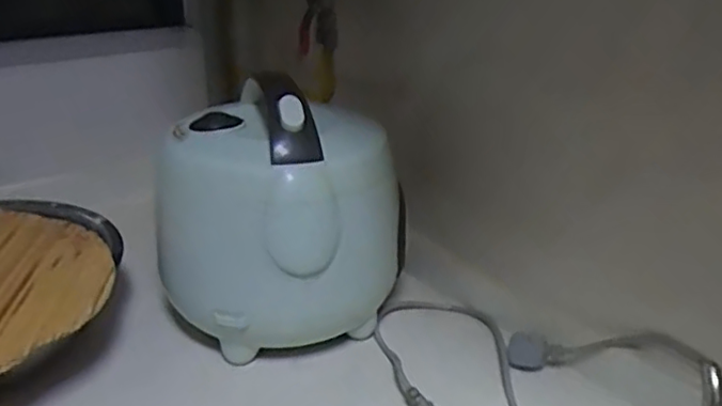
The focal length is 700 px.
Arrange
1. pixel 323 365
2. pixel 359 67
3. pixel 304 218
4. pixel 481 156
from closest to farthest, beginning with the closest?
pixel 304 218 < pixel 323 365 < pixel 359 67 < pixel 481 156

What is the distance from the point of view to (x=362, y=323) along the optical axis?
74.9 cm

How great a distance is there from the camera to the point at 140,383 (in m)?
0.69

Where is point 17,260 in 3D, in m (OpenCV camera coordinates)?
(-0.357, 0.059, 0.732)

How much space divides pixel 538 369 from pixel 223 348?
1.059 feet

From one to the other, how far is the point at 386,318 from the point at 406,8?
408mm

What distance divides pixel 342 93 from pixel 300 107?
0.907ft

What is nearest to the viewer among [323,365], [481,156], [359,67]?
[323,365]

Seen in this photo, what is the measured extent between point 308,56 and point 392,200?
10.01 inches

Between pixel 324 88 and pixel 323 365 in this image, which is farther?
pixel 324 88

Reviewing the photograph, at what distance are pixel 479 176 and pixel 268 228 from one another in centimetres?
46.4

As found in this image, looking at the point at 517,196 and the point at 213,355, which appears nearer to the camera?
the point at 213,355

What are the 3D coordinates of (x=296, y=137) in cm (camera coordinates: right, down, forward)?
(-5.9, -6.0, 64.7)

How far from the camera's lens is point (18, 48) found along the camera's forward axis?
100.1cm

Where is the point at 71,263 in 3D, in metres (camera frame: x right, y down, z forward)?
(-0.295, 0.061, 0.716)

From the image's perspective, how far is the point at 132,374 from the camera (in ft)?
2.29

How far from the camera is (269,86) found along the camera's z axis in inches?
30.00

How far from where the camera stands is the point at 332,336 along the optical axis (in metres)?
0.73

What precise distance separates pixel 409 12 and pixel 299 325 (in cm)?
45.4

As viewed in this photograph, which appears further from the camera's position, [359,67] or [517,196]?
[517,196]

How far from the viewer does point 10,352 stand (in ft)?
1.88

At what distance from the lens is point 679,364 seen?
0.65 meters

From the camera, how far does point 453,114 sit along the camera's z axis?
3.268 feet
